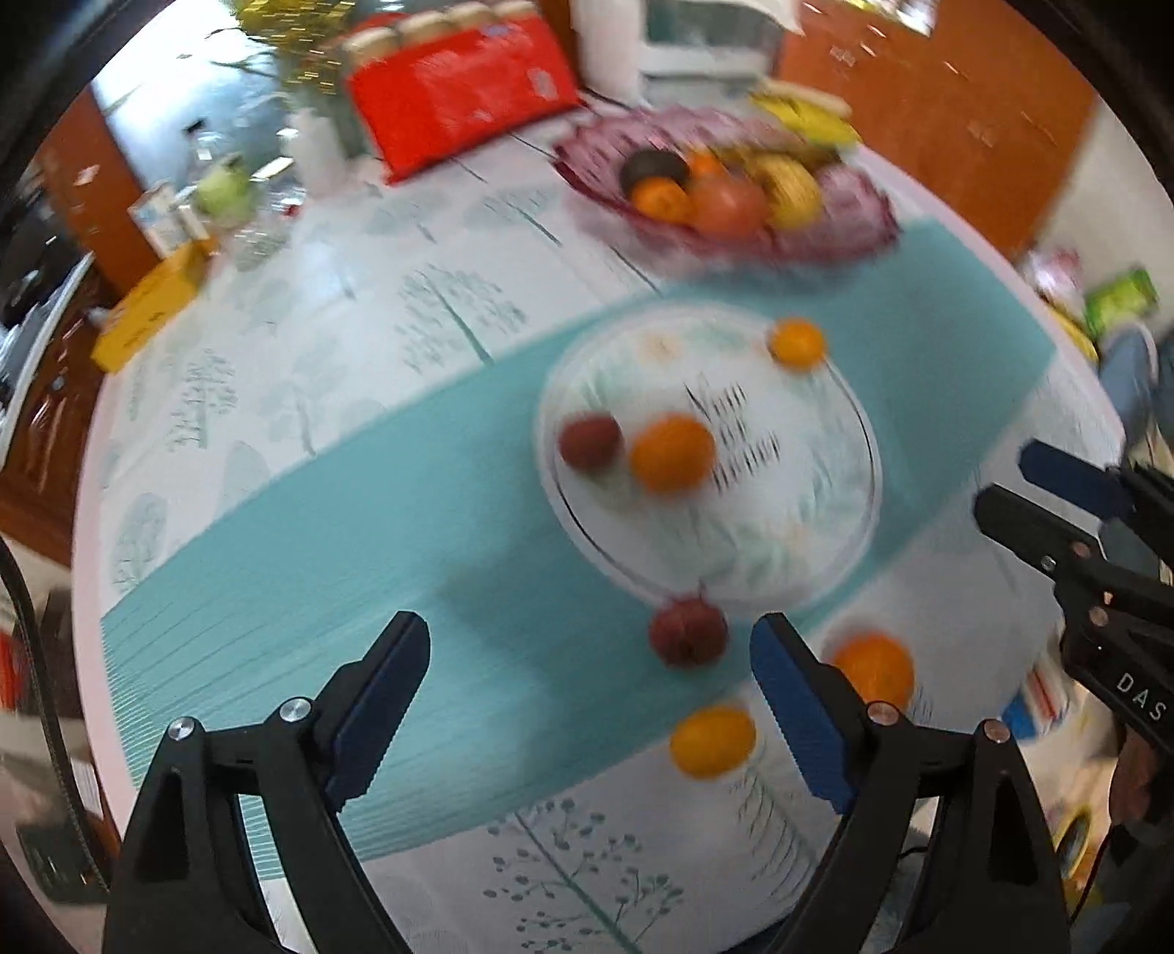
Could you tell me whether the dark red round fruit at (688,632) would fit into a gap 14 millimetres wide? No
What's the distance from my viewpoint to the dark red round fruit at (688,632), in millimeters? 174 millimetres
